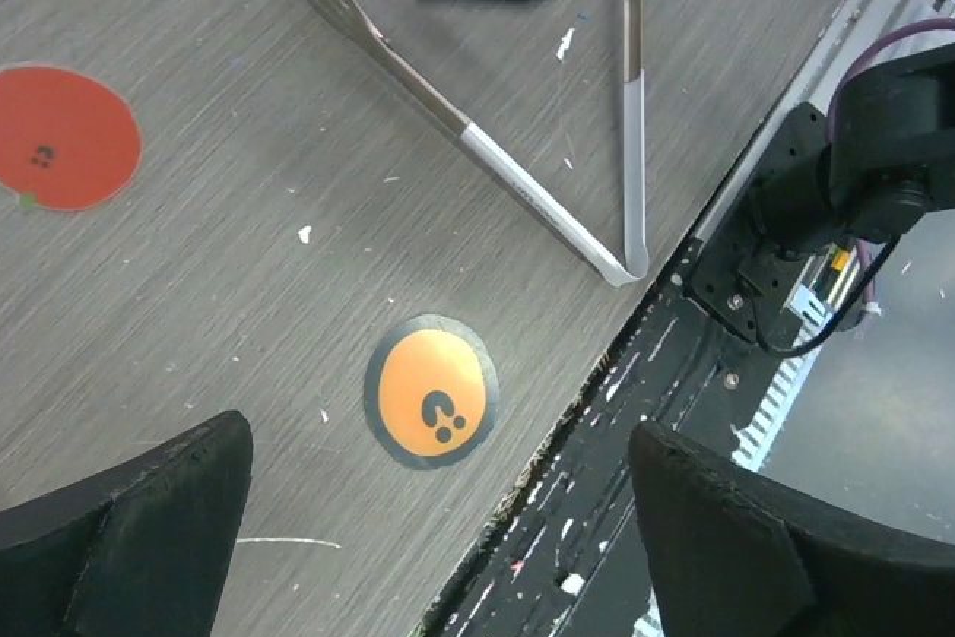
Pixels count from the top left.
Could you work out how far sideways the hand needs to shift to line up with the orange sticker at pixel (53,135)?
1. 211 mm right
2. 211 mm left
2
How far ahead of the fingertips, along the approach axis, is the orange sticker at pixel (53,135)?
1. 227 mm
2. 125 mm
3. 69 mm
1
